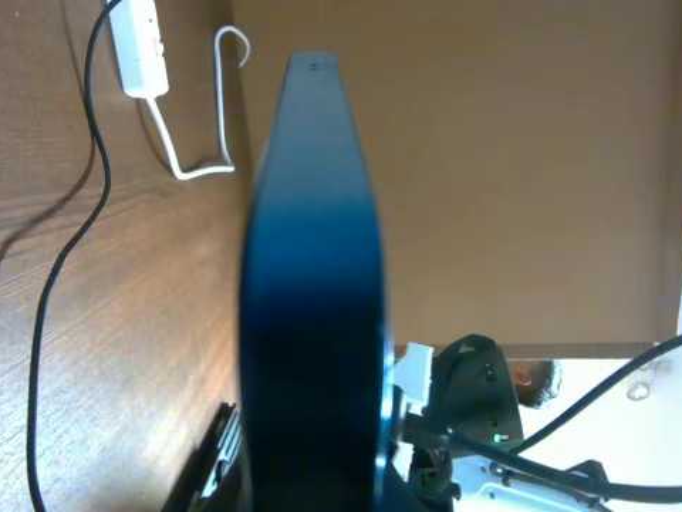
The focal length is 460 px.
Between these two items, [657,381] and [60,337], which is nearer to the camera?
[60,337]

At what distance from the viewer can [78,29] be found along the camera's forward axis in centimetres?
37.1

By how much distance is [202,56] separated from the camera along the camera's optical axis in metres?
0.664

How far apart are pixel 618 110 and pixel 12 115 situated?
2.901ft

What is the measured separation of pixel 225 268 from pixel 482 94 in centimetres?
54.1

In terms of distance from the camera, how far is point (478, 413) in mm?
270

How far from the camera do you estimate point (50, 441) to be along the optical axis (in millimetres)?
309

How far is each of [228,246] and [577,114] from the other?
0.643 m

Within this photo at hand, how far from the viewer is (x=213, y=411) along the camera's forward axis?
2.052ft

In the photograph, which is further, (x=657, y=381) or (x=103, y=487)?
(x=657, y=381)

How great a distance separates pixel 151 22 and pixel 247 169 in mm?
434

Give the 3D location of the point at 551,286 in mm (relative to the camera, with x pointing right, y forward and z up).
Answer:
(403, 906, -59)

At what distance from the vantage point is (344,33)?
2.726 feet

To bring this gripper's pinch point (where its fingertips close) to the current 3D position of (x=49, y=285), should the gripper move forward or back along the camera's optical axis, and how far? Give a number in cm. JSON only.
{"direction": "forward", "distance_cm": 22.2}

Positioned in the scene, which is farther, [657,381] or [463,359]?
[657,381]

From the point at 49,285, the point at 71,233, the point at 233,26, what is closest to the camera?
the point at 49,285

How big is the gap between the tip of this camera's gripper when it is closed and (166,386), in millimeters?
451

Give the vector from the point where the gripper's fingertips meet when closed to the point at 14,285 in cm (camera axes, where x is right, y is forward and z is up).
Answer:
(-20.5, 19.1, 1.5)

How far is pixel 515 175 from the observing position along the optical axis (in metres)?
0.859

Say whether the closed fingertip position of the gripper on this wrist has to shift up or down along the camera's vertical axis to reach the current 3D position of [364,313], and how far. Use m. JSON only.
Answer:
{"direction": "up", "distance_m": 0.027}

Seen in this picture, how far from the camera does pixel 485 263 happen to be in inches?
35.72

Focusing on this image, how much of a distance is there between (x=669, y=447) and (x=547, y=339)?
2420mm

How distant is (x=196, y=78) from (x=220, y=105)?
10.1 centimetres

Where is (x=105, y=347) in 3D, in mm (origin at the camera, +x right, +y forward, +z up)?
(-201, 382, -78)

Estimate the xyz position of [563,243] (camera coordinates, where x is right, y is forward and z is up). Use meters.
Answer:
(0.414, 0.882, 0.023)

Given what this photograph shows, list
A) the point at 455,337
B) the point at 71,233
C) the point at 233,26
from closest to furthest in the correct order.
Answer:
the point at 71,233, the point at 233,26, the point at 455,337

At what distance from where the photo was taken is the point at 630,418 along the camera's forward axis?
2646 millimetres
